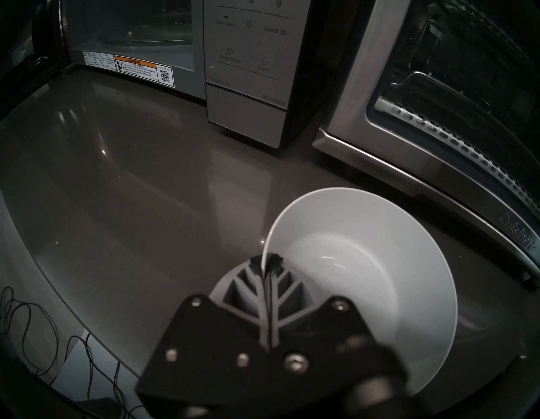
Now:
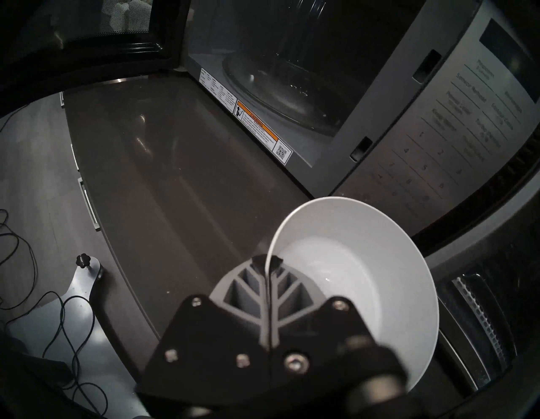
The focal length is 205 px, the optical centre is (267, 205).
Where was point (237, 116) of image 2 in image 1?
[120, 70]
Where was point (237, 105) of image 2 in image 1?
[116, 60]
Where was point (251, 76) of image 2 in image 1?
[129, 32]
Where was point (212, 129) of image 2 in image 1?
[98, 93]
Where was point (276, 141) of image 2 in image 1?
[155, 68]
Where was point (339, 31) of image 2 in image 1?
out of view
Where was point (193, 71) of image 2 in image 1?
[79, 60]
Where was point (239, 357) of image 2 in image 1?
on the gripper
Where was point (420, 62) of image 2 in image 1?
out of view
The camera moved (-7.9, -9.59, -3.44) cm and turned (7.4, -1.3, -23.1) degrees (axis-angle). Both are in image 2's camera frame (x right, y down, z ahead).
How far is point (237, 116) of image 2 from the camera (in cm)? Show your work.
In image 1: (120, 70)
Lens distortion: too large to triangulate
Depth ≈ 33.8 cm
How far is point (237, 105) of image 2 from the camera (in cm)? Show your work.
In image 1: (116, 60)
Lens distortion: too large to triangulate
Depth ≈ 32.8 cm
